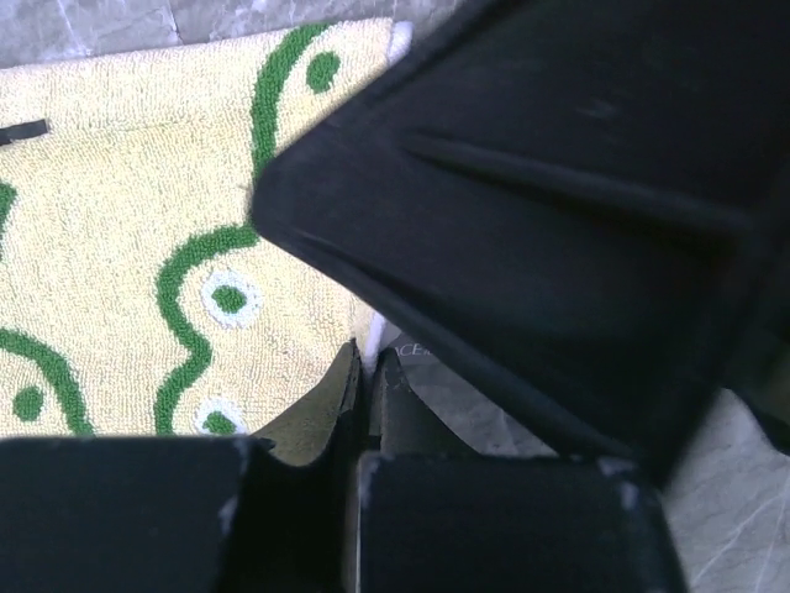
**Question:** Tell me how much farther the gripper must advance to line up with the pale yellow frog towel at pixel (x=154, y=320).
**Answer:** 26 millimeters

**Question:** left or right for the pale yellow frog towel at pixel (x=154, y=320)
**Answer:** left

